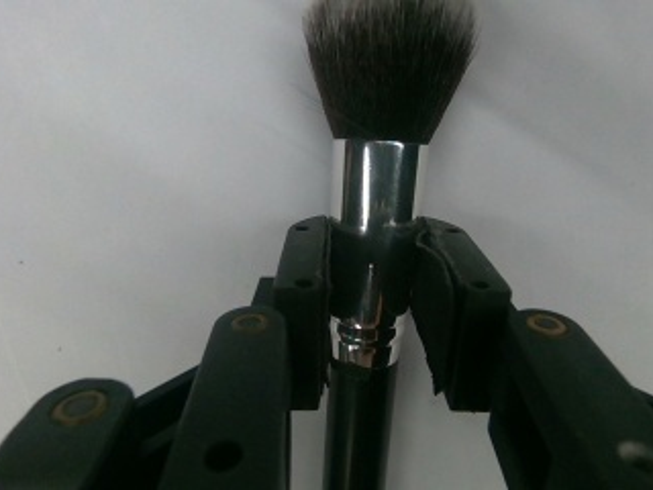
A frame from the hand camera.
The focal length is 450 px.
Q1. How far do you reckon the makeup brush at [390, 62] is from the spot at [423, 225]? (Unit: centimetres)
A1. 3.4

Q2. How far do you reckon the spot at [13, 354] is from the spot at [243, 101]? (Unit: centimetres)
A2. 9.8

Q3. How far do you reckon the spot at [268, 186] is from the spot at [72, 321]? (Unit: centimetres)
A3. 6.8

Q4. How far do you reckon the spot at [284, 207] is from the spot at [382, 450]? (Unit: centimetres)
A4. 6.2

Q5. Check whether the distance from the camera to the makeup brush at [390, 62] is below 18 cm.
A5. yes

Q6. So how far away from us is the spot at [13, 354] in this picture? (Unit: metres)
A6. 0.129

